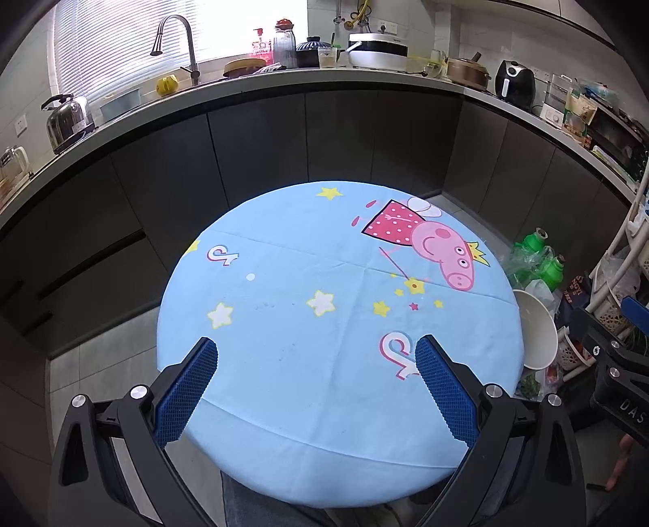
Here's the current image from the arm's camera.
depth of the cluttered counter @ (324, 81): 70 cm
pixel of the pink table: Not found
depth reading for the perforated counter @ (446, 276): No perforated counter in view
